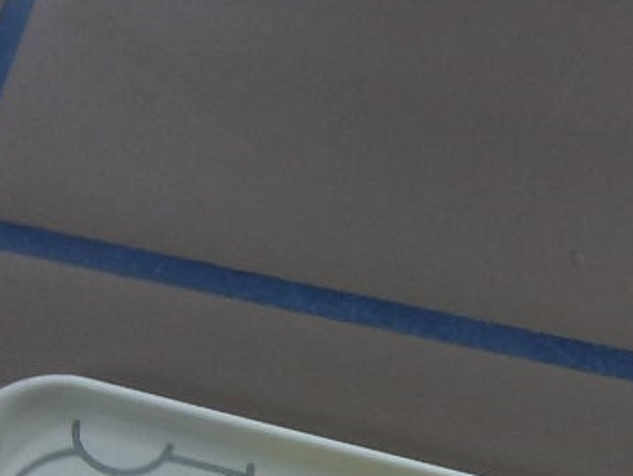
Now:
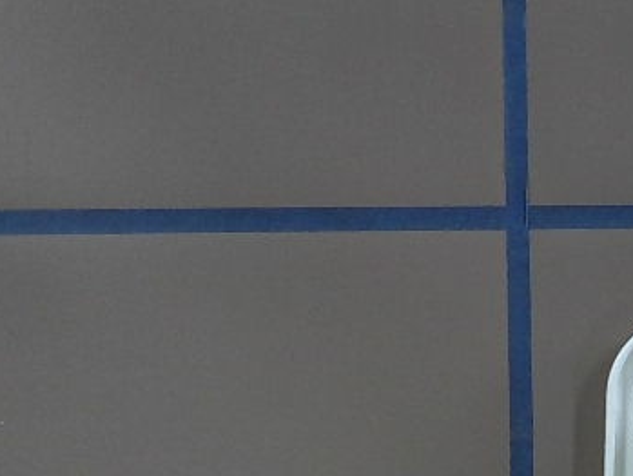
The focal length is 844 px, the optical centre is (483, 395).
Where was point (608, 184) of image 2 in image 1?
[65, 208]
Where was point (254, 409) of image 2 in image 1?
out of view
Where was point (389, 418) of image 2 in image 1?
out of view
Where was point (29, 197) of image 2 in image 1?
out of view
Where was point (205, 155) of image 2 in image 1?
out of view
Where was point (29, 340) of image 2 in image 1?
out of view
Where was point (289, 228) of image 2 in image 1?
out of view
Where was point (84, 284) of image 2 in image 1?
out of view
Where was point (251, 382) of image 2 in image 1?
out of view
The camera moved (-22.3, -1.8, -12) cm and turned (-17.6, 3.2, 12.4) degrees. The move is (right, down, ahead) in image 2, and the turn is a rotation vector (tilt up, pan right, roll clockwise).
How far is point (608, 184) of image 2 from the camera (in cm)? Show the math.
Same point in image 1: (65, 208)
Lens distortion: small
With the camera's turn undone = (65, 208) rotated by (17.6, -3.2, -12.4) degrees = (-112, 17)
Parallax in x = -112 − 608 = -720 px
Pixels from centre = -112 − 483 = -595 px
Depth = (focal length × move right − pixels from centre × move ahead) ÷ parallax = (844 × (-22.3) − (-595) × (-12)) ÷ (-720) = (-18821.2 − 7140) ÷ (-720) = -25961.2 ÷ (-720) = 36.1 cm
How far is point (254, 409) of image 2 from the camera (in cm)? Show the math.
Same point in image 1: out of view, so can't triangulate
Depth by eye ≈ 35.5 cm
